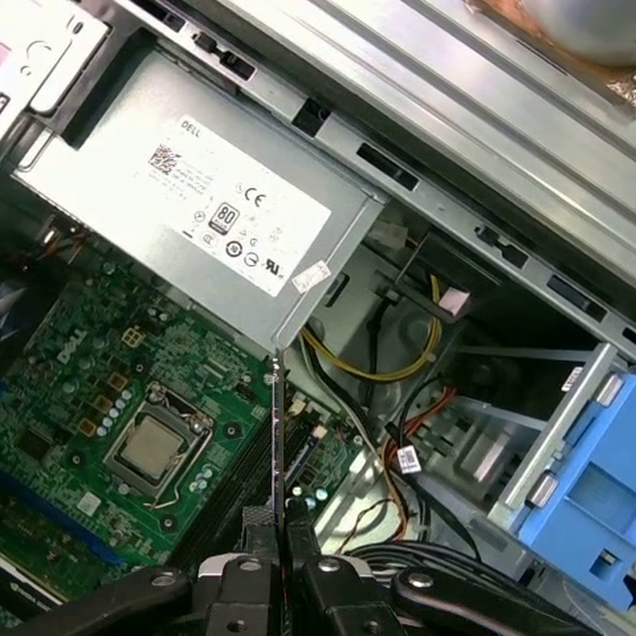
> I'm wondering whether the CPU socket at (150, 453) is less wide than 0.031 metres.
no
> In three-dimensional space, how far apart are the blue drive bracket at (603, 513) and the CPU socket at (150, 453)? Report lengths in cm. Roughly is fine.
25 centimetres
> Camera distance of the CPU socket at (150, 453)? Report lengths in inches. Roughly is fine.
14 inches
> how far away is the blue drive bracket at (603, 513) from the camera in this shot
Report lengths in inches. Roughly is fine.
8 inches
